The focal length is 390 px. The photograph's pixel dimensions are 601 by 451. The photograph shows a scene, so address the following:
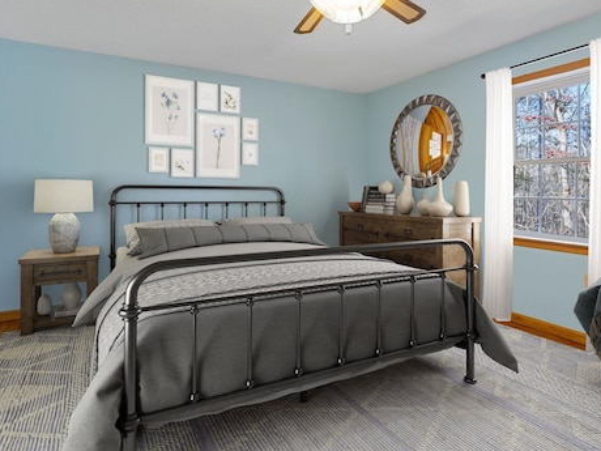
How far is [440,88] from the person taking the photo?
4.13 meters

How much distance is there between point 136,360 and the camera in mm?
1430

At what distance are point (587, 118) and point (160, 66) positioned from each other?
3.82m

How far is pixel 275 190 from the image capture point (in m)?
4.50

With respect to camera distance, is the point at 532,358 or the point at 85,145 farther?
the point at 85,145

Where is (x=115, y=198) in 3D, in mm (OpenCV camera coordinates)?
(-1776, -267, 3674)

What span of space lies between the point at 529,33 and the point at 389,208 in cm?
200

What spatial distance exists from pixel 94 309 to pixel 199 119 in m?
2.27

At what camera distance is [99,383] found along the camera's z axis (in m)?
1.36

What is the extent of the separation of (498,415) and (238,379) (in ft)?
4.41

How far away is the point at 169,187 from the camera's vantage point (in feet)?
12.8

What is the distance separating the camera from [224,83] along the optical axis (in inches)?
163

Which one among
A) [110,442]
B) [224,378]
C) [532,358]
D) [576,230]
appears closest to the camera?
[110,442]

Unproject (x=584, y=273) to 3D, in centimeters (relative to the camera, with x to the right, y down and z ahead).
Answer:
(219, 37, 315)

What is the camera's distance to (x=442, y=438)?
1.84m

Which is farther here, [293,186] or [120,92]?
[293,186]

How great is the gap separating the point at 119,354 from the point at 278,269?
1034mm

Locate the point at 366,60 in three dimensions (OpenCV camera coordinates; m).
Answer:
(0.64, -1.62, 3.81)

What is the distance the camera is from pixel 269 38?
322 cm

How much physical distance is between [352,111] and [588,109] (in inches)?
101

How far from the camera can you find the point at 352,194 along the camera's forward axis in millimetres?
5128

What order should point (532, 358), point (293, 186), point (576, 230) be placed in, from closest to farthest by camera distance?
1. point (532, 358)
2. point (576, 230)
3. point (293, 186)

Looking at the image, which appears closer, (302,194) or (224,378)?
(224,378)
